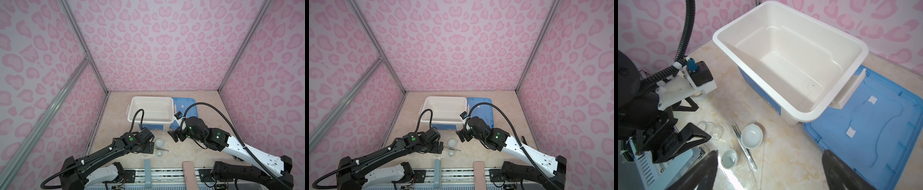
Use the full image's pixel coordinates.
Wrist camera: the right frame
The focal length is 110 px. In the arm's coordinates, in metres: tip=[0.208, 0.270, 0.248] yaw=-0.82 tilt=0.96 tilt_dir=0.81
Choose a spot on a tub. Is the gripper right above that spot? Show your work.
Tub: at (791, 68)
Spot straight below the gripper: (775, 156)
Offset right in the image ~ 0.075 m
Offset up in the image ~ 0.291 m
Image right, in the arm's axes = (cos(yaw), sin(yaw)) = (cos(-0.82), sin(-0.82)) = (0.682, -0.731)
Image up, in the arm's axes = (-sin(yaw), cos(yaw)) = (0.731, 0.682)
Move = offset right * image right + offset up * image up = 0.075 * (0.682, -0.731) + 0.291 * (0.731, 0.682) = (0.264, 0.144) m
Goal = tip + move = (0.208, 0.270) + (0.264, 0.144) = (0.472, 0.414) m
Distance to move = sqrt(0.264**2 + 0.144**2) = 0.301 m
Lined up (within 0.02 m)? 0.301 >= 0.02, so no
